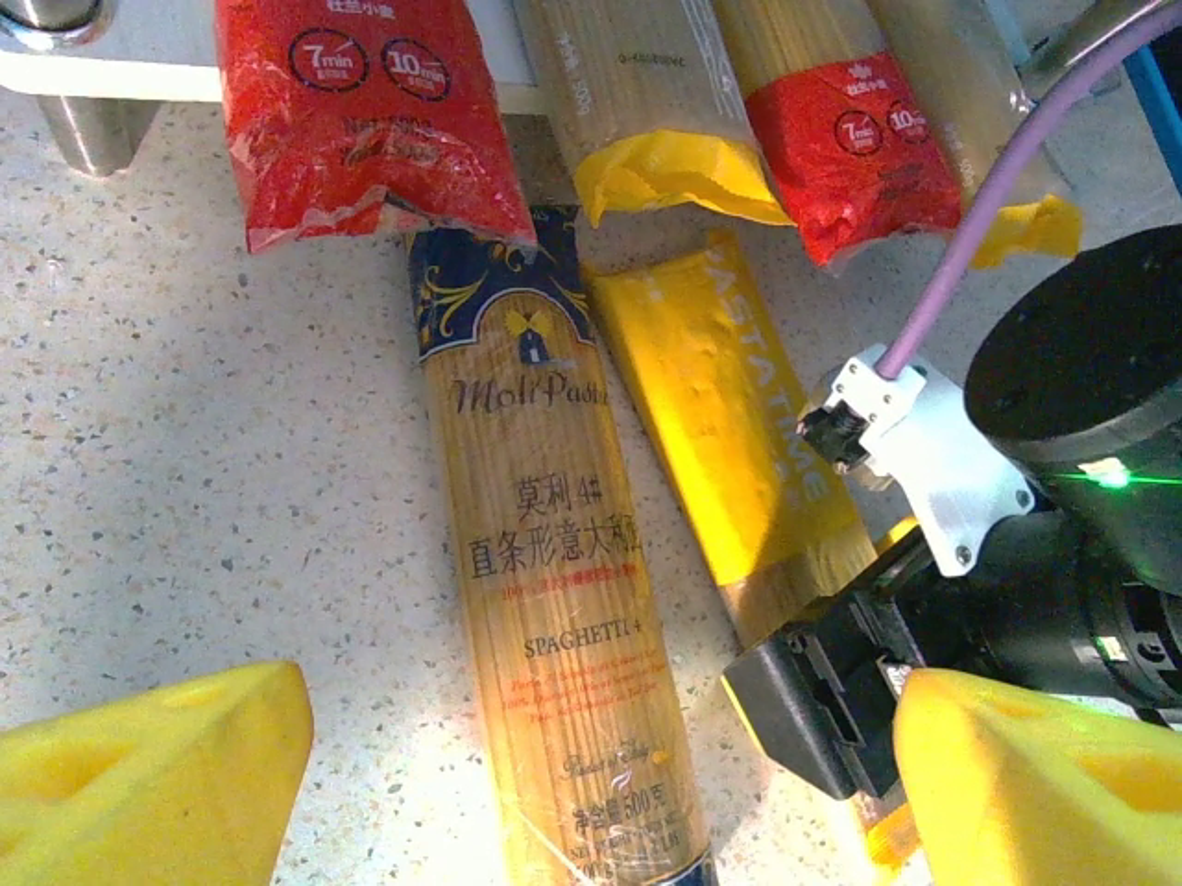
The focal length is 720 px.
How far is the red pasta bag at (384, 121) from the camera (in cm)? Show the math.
True size ≈ 7.8 cm
Opposite edges: (226, 126), (500, 119)
Apparent size = √((500 − 226)² + (126 − 119)²) = 274 px
Distance from the camera = focal length × true size ÷ apparent size = 720 × 7.8 ÷ 274 = 20.5 cm
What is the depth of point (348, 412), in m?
0.267
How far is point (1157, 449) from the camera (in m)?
0.132
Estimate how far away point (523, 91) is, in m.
0.265
